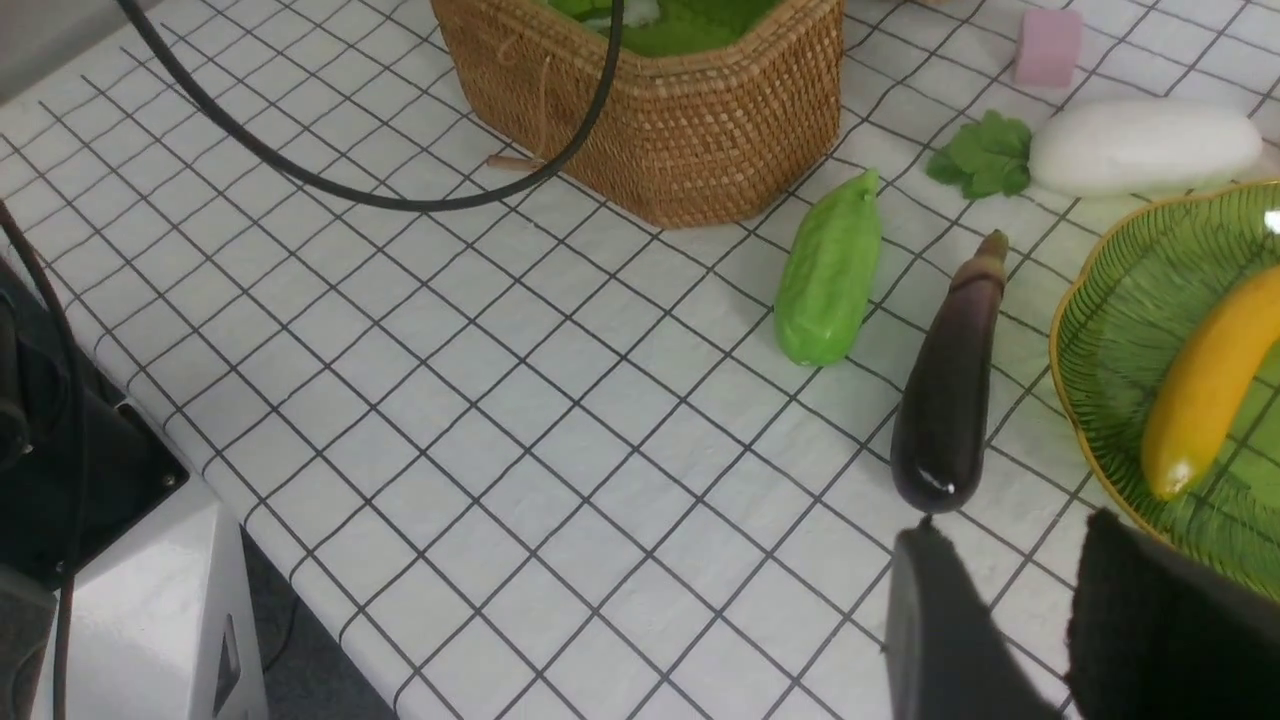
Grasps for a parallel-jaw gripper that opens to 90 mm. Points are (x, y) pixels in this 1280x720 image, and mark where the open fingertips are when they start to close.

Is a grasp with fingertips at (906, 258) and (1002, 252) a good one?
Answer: No

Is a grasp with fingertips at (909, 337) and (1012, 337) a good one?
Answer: Yes

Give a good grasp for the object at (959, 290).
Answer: [[895, 365], [1007, 382]]

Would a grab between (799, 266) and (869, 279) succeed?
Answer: No

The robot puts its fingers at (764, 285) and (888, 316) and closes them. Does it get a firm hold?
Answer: Yes

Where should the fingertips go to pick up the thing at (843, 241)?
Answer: [[775, 262], [894, 283]]

